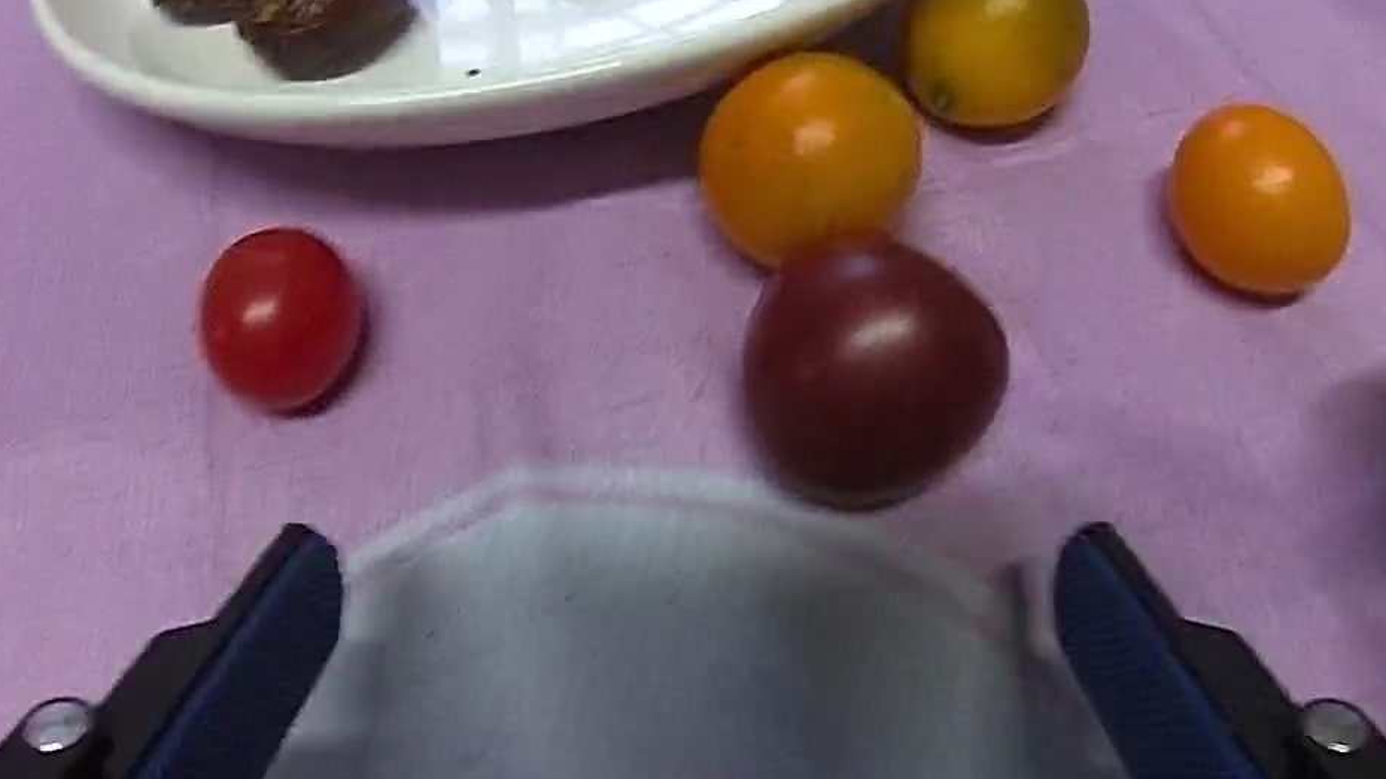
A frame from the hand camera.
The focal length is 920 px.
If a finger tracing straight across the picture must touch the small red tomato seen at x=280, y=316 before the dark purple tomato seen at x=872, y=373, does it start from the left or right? Left
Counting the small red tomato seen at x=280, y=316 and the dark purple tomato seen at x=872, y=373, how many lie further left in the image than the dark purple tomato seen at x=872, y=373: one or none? One
